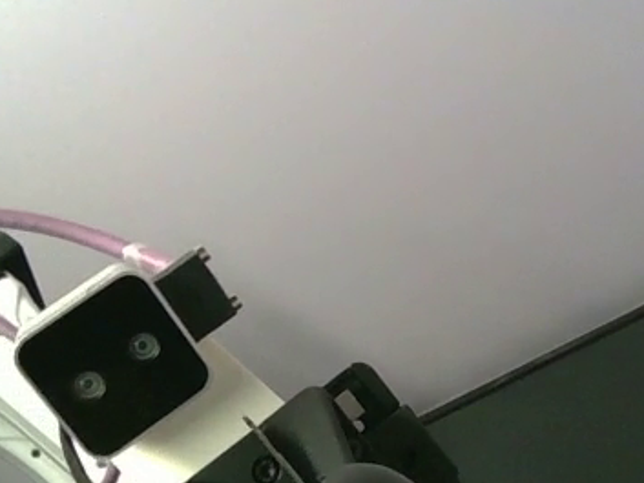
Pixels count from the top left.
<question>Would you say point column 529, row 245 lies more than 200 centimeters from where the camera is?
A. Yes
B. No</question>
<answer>B. No</answer>
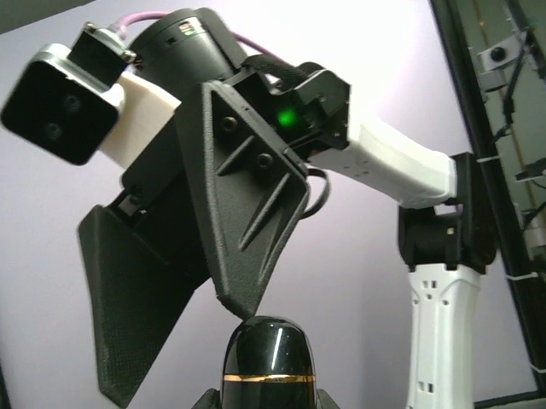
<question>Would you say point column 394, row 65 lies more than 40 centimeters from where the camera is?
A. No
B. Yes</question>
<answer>B. Yes</answer>
